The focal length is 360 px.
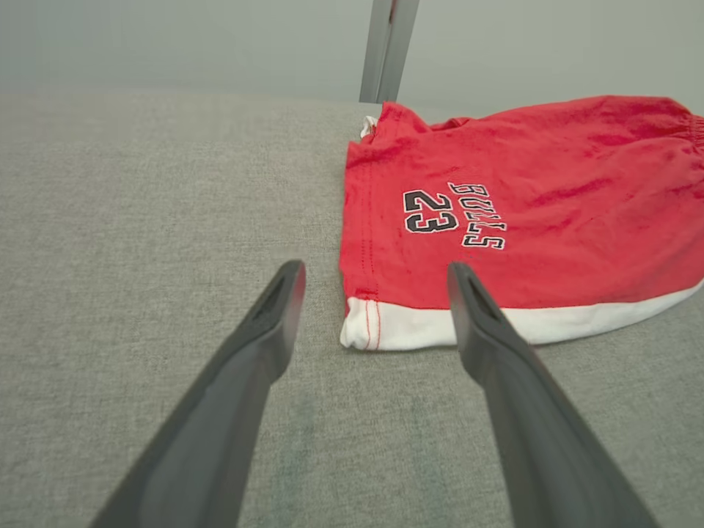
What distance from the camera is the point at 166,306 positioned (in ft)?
0.547

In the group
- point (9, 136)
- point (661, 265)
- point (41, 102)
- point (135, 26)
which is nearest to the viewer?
point (661, 265)

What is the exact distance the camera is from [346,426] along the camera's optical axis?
0.474 feet

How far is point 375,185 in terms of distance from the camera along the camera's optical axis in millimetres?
234

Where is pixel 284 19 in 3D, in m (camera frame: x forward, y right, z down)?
(0.555, -0.108, -0.392)

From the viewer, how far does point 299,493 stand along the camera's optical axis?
0.129 m

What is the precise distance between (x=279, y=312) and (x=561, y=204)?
22.7cm

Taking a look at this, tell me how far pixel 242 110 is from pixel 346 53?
0.380m

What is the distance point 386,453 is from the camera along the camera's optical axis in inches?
5.54

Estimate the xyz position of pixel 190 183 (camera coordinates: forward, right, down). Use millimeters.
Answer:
(227, -102, -51)

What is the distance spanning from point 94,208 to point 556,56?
2.642ft

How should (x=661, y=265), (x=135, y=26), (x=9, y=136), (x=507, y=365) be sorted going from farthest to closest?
1. (x=135, y=26)
2. (x=9, y=136)
3. (x=661, y=265)
4. (x=507, y=365)

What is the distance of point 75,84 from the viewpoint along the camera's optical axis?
57.2cm

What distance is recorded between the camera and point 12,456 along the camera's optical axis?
4.81 inches

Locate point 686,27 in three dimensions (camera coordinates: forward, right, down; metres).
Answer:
(0.647, 0.677, -0.478)

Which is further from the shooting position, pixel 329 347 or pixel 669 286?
pixel 669 286

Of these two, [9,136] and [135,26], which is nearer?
[9,136]

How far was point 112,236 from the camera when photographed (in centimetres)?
19.0

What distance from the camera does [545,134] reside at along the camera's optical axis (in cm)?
27.0

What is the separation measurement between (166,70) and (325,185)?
1.699 feet

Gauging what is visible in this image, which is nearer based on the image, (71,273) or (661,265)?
(71,273)

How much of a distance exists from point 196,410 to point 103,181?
0.703ft

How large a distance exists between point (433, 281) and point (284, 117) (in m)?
0.215
